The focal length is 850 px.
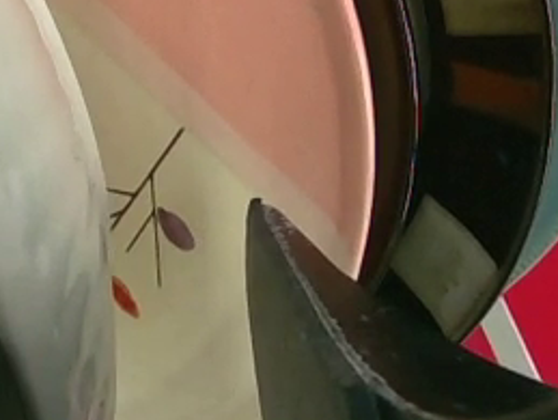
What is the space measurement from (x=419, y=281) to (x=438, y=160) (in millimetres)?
33

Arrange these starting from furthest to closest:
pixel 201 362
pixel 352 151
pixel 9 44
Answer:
pixel 201 362 → pixel 352 151 → pixel 9 44

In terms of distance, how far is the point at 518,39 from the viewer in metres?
0.184

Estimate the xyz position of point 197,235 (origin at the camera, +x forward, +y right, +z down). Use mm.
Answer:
(202, -20, 6)

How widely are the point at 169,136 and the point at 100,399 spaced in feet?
0.276

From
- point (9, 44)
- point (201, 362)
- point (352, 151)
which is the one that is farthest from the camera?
point (201, 362)

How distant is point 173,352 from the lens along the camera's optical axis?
214 millimetres

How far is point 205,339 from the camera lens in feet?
0.684

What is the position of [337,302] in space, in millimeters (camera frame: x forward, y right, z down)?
(102, 6, 10)

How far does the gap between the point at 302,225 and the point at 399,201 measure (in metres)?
0.029

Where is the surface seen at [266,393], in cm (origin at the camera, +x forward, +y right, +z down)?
(12.2, -0.2, 2.5)

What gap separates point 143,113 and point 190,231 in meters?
0.030

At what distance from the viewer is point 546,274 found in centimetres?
54.2

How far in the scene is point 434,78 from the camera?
0.672 ft

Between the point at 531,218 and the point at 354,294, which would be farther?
the point at 531,218

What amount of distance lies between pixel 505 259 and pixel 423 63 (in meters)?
0.048

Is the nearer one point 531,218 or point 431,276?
point 531,218

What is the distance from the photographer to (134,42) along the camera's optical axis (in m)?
0.193

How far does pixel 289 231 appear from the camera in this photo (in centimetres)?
12.9

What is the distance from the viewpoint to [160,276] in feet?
0.690

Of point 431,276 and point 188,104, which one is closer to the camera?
point 188,104

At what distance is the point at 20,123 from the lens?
0.316 feet

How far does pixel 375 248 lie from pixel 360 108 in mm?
41
